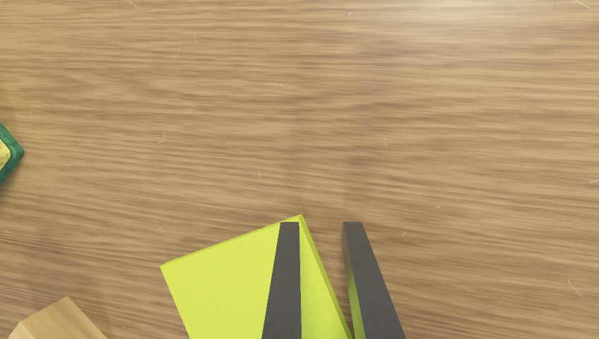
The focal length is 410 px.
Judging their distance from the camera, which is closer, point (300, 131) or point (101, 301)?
point (300, 131)

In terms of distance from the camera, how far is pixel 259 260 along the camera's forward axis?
16.6 centimetres

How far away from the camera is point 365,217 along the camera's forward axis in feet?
0.517

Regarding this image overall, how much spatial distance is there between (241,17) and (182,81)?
0.036 meters

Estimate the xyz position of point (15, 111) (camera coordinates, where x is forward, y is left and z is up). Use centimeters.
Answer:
(19.4, 13.6, 2.8)

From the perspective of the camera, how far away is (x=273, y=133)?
0.163 meters

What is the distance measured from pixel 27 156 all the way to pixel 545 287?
229 millimetres

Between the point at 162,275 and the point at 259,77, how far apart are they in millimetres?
100

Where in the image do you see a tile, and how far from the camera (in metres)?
[240, 287], 0.170 metres

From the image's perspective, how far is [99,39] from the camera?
0.581ft

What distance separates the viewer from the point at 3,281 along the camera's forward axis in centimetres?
21.2

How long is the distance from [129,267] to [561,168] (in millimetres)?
182

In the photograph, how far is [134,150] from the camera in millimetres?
180

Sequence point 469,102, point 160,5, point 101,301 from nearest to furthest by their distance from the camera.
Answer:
point 469,102 → point 160,5 → point 101,301

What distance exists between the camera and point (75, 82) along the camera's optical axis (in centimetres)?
18.3

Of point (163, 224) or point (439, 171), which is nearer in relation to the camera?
point (439, 171)

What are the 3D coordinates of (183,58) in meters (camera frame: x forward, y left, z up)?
(0.168, 0.048, 0.046)

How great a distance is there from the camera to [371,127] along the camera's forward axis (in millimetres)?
152
